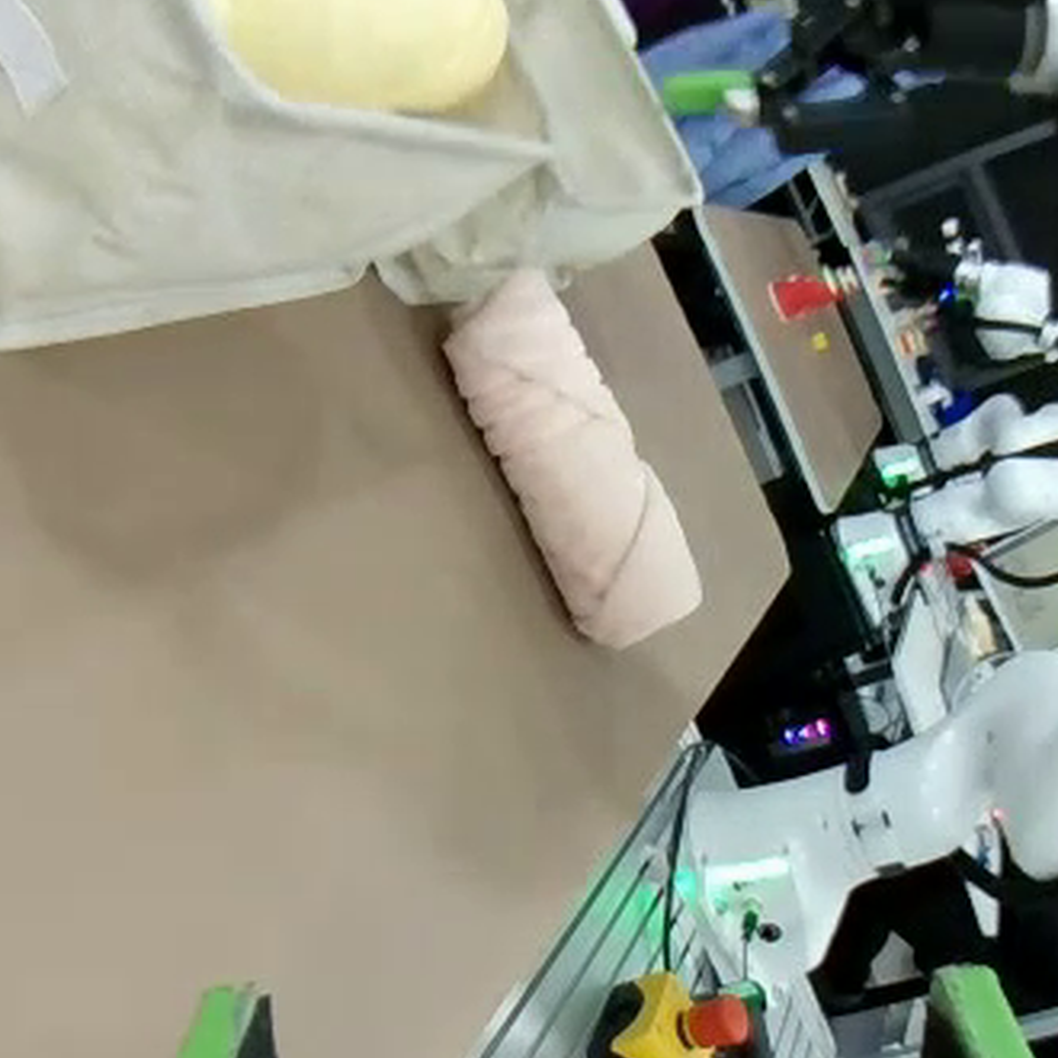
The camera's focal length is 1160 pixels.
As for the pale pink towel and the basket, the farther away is the pale pink towel.
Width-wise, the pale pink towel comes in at 8 centimetres.
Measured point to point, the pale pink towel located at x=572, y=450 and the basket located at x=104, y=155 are 35 centimetres apart.
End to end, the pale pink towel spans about 21 centimetres.
